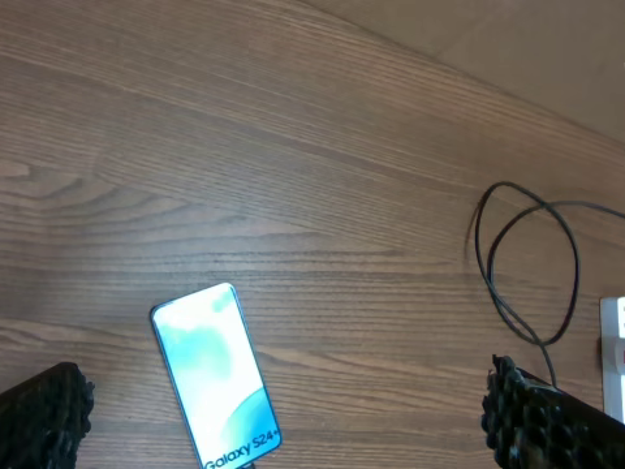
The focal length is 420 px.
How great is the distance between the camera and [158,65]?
1.287 ft

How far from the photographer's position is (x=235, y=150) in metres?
0.414

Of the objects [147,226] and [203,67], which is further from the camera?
[203,67]

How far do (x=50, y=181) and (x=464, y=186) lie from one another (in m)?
0.455

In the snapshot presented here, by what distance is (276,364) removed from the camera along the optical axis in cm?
40.3

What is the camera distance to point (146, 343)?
1.163 feet

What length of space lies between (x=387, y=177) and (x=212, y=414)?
308mm

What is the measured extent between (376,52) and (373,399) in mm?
395

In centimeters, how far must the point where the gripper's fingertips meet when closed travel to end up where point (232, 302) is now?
29.5

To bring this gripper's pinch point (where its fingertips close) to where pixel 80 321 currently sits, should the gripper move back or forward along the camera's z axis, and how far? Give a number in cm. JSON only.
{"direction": "forward", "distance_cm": 24.0}

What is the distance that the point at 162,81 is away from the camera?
15.42 inches

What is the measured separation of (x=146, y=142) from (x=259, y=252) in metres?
0.145

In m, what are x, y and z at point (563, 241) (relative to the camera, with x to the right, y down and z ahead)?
(0.352, 0.010, 0.610)

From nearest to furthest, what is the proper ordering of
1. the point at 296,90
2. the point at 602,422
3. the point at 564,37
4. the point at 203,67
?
the point at 602,422 < the point at 203,67 < the point at 296,90 < the point at 564,37

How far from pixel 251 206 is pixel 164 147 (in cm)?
9.8

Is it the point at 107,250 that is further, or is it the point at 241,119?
the point at 241,119

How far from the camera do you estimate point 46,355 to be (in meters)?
0.321

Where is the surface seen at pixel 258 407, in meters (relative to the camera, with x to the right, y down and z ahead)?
(-0.049, 0.156, 0.381)

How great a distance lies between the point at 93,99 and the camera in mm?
363

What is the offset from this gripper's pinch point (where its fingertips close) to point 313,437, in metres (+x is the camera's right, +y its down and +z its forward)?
(0.006, 0.162, 0.313)

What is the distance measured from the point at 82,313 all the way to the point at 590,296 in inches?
25.56

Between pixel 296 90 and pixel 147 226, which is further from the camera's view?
pixel 296 90

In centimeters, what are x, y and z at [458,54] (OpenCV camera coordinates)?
(18.3, -22.7, 53.9)

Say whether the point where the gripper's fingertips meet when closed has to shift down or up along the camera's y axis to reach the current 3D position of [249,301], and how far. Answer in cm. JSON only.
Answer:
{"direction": "down", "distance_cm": 3.0}

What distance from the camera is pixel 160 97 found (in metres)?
0.389

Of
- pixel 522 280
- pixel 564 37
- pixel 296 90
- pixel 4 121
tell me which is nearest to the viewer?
pixel 4 121

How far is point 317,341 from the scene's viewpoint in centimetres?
42.4
